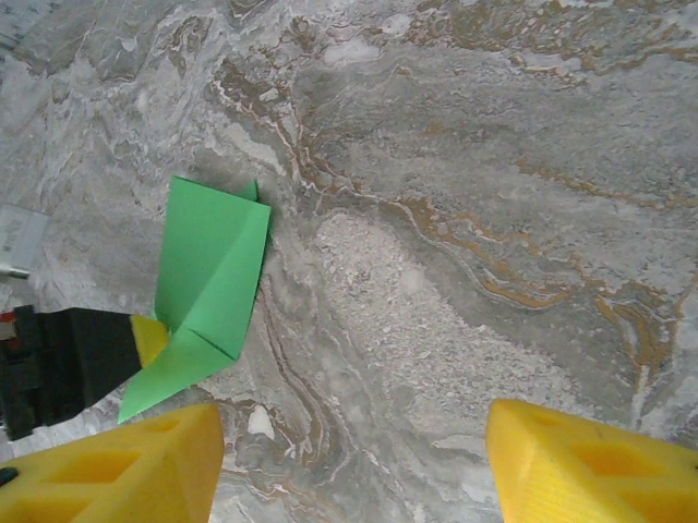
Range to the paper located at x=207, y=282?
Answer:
About 0.283 metres.
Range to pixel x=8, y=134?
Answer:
About 0.549 metres.
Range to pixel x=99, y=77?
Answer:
About 0.415 metres.
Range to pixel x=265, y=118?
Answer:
About 0.274 metres.
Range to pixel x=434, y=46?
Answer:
About 0.209 metres.
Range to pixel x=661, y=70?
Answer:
About 0.155 metres.
